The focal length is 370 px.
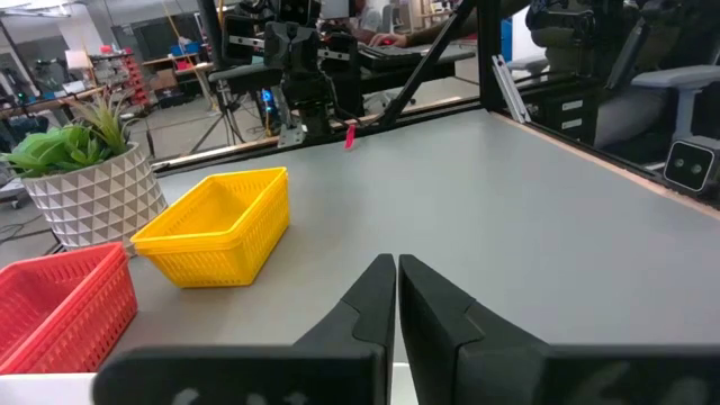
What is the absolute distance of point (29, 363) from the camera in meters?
0.261

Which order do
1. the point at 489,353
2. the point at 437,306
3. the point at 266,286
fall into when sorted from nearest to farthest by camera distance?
1. the point at 489,353
2. the point at 437,306
3. the point at 266,286

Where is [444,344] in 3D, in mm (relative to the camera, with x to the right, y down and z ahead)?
(14, 25, 64)

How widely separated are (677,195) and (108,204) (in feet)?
2.275

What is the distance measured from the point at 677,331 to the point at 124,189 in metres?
0.599

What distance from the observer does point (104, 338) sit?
0.342 m

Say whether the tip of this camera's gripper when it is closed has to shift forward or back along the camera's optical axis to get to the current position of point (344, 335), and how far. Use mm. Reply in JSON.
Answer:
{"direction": "back", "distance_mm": 50}

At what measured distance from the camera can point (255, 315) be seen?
0.370 m

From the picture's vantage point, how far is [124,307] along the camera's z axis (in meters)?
0.373

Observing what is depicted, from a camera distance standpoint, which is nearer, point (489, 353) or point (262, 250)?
point (489, 353)

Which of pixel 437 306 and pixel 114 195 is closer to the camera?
pixel 437 306

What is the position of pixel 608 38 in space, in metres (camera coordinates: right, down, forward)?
(0.553, -0.377, 0.814)

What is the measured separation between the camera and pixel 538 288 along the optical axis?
338mm

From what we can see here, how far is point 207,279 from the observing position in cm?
40.9

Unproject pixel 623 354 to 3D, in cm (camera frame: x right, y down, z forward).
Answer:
(2.5, 1.4, 3.5)

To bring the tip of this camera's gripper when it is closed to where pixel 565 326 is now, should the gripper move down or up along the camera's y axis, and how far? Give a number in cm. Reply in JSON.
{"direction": "down", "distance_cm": 8.0}

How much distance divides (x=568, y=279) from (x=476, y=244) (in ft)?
0.326

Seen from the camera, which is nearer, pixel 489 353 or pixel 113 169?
pixel 489 353

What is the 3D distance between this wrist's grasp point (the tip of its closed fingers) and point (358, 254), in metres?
0.324

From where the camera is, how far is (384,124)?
0.858 m

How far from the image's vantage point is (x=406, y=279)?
0.088m

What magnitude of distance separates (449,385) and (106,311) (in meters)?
0.388

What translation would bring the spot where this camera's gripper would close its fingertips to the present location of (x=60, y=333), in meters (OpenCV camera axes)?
(-0.248, 0.081, 0.173)

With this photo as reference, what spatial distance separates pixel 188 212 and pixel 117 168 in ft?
0.358

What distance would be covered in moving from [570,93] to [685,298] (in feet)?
2.079

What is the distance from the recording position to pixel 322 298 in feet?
1.239

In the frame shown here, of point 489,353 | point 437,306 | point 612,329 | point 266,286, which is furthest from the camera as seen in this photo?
point 266,286
